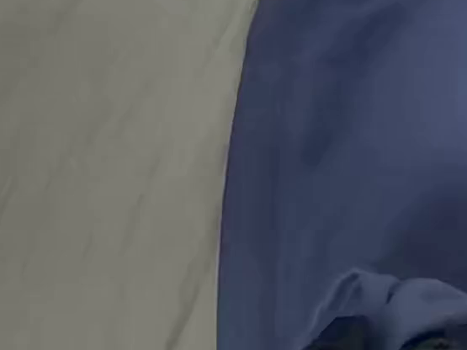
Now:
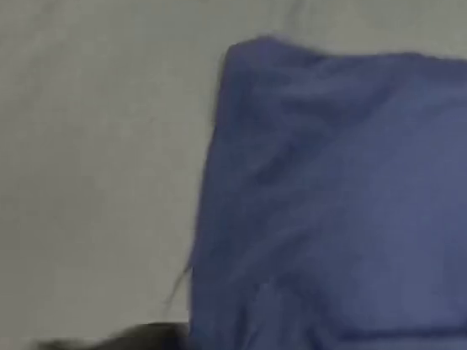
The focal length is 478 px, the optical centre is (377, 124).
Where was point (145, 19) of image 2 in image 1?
out of view
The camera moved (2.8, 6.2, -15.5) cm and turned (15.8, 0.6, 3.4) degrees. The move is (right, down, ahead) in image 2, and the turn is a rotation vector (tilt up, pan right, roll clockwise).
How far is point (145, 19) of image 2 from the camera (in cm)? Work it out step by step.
Same point in image 1: out of view, so can't triangulate
Estimated depth ≈ 36.3 cm
